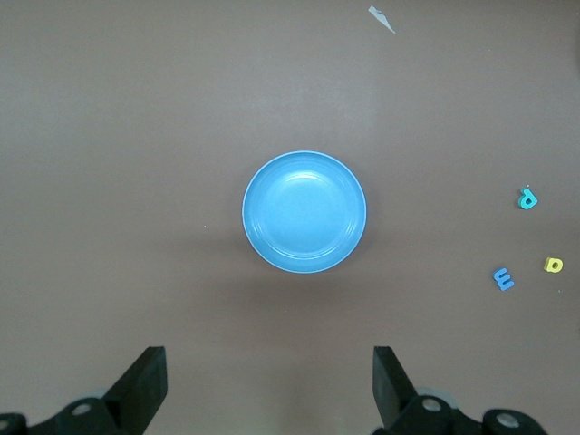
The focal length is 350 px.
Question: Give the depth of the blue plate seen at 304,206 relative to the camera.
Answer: 22.6 inches

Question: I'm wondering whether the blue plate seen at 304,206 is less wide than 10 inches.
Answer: yes

